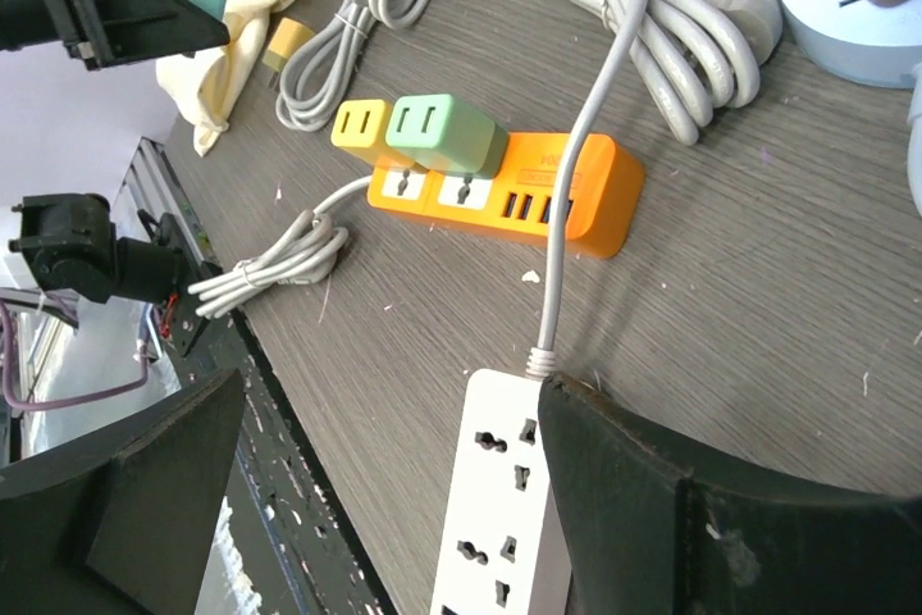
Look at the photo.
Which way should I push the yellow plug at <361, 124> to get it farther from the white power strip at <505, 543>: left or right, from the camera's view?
left
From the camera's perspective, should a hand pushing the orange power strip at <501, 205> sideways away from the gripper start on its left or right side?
left
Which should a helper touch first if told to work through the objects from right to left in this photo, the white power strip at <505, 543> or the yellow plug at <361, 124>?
the white power strip
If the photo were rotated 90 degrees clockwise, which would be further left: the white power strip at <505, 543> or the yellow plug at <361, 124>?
the white power strip
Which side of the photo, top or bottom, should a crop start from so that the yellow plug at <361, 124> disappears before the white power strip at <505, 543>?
top
